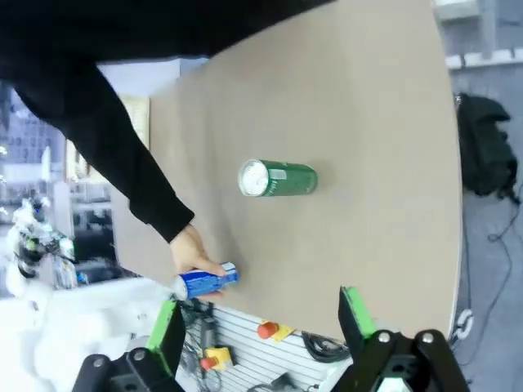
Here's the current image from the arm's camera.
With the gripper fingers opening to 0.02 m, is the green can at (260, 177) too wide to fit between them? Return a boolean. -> true
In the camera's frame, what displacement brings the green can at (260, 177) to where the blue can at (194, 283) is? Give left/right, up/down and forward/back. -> 0.128 m to the left / 0.193 m down / 0.160 m forward
